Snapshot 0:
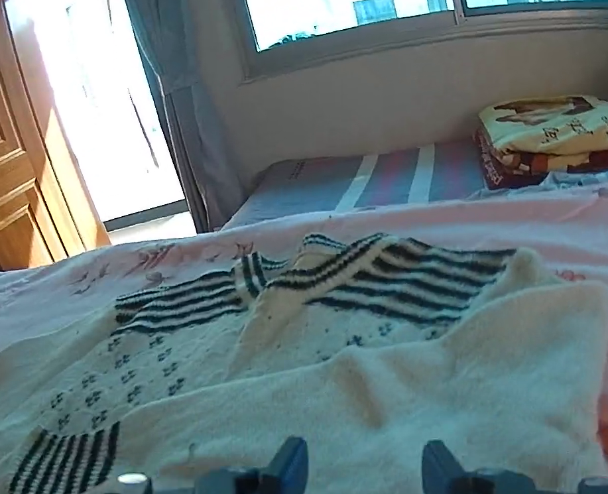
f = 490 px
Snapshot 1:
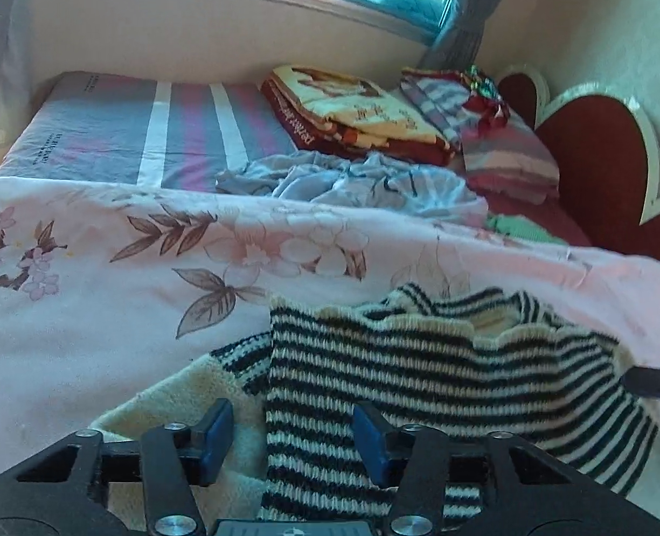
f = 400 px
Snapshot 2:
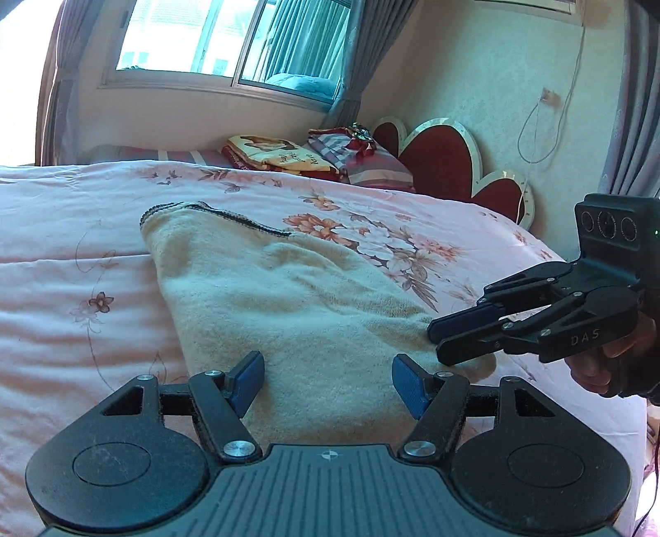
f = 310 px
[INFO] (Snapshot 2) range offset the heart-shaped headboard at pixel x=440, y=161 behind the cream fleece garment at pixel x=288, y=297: 1.60 m
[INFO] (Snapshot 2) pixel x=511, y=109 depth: 1.43 m
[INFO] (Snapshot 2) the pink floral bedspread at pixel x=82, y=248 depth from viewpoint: 0.25 m
